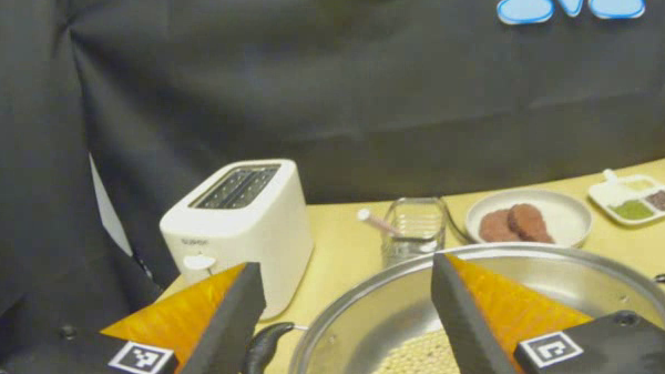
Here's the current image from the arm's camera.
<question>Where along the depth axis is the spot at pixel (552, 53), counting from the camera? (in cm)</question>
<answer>about 54.3 cm</answer>
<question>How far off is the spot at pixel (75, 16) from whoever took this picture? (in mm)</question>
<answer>about 579 mm</answer>
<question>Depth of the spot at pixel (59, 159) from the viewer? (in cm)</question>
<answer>about 58.5 cm</answer>
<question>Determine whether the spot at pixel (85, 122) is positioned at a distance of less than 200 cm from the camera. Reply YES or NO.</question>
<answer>YES</answer>
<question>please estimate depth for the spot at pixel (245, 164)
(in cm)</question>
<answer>about 54.9 cm</answer>
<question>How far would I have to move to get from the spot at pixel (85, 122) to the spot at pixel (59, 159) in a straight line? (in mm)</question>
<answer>about 132 mm</answer>
